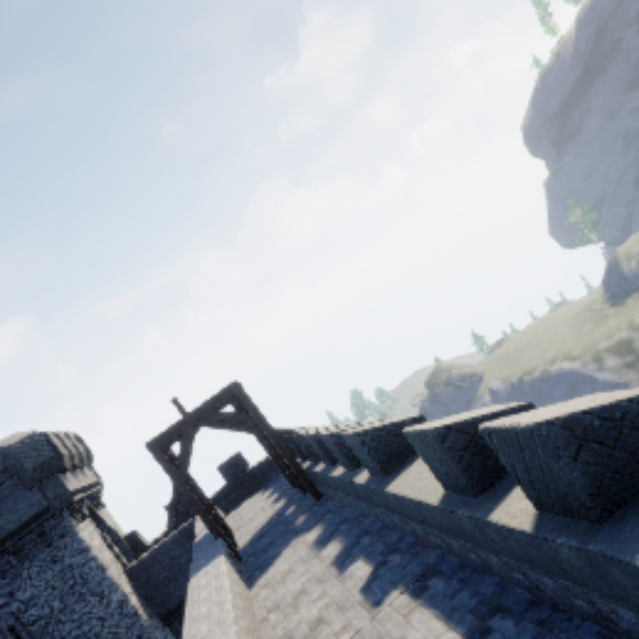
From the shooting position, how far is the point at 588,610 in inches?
269

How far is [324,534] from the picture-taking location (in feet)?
61.7

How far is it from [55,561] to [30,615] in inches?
82.9

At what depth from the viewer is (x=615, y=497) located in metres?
6.05

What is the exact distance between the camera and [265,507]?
31072 millimetres

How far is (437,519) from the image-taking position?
10.3m

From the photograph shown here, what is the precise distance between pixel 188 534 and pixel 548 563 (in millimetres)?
29881

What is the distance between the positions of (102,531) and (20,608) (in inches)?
275

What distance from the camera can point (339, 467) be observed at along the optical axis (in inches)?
741

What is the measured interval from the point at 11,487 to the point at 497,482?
88.1 feet

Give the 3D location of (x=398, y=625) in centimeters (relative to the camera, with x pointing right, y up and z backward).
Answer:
(109, -405, -1027)

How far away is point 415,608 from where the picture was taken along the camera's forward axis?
1046 centimetres

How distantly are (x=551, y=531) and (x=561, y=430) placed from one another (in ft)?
3.61

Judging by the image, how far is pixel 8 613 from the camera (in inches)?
1240

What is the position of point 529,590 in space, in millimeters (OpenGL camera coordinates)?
(2325, -2994, -8368)

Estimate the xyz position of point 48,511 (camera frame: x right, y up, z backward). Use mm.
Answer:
(-10138, -7500, -31868)

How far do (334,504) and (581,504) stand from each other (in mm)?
15702

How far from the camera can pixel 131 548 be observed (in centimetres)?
3876
